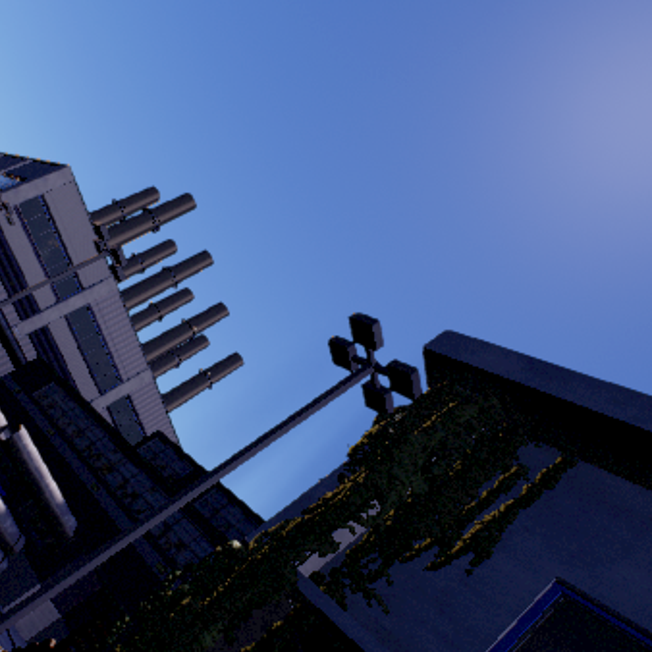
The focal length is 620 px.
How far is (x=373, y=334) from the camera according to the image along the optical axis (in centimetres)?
1286

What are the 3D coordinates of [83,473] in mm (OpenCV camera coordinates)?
(-11070, 6733, 26502)

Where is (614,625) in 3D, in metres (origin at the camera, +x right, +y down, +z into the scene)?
(3.57, 3.83, 8.42)

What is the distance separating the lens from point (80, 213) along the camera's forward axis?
3925 cm

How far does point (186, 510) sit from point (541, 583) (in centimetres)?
1735

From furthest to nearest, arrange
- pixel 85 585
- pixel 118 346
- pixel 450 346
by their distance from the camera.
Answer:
pixel 118 346
pixel 85 585
pixel 450 346

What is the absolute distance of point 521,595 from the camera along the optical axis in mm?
8826

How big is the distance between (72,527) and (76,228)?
22.6 meters

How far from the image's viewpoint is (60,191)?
38011 millimetres

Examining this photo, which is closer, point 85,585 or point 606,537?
point 606,537

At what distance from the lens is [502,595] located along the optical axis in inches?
349

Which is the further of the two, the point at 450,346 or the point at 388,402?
the point at 388,402

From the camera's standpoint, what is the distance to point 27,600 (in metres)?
9.40

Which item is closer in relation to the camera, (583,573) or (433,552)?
(583,573)

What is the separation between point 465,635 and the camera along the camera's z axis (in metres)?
8.41

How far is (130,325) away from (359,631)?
39081 millimetres

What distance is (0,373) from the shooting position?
126ft

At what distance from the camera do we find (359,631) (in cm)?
810

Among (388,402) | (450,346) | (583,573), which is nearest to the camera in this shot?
(583,573)

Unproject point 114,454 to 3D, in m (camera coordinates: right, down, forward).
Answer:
(-9.98, 6.04, 27.57)

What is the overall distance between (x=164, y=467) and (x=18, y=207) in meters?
19.3

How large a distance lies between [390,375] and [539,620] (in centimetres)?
557

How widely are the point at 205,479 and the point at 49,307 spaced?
107 ft
